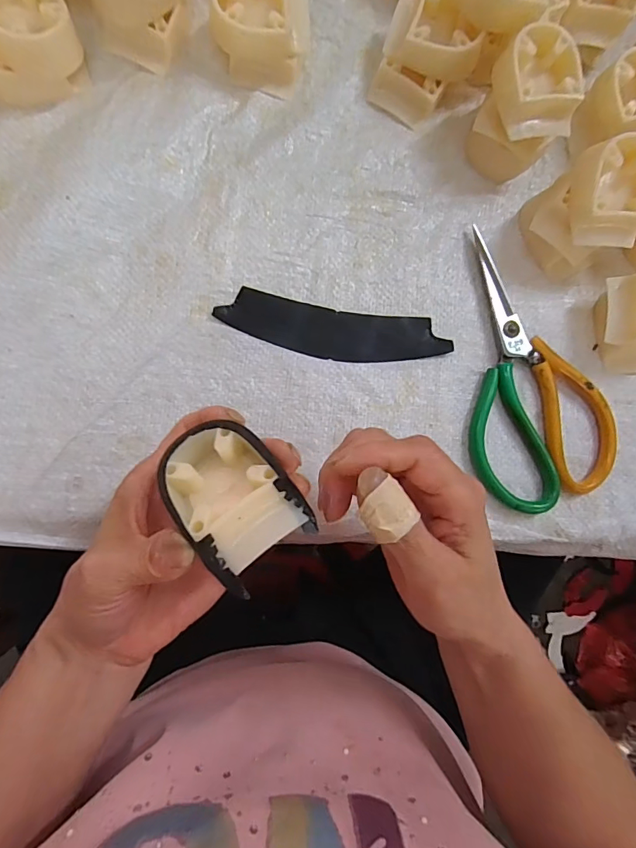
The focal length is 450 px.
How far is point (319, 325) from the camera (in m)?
0.300
